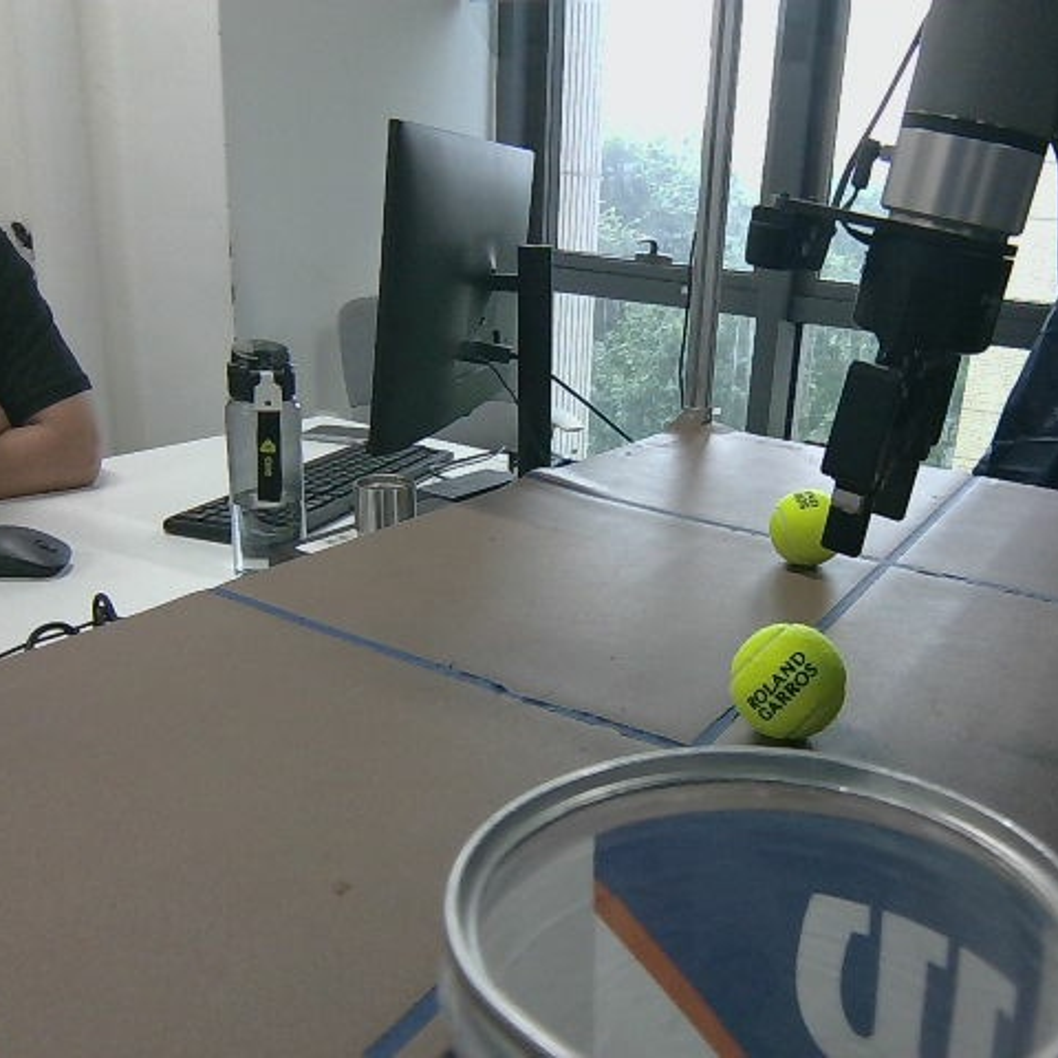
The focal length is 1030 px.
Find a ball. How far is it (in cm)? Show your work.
Pixel: (785, 671)
Edges: (730, 682), (845, 682)
Size in pixels = 845 - 730 = 115 px
Actual size ≈ 6.6 cm
Distance = focal length × actual size / size in pixels = 1030 × 6.6 / 115 = 59.1 cm
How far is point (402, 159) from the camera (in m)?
0.923
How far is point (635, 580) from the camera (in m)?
0.839
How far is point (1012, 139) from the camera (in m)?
0.454
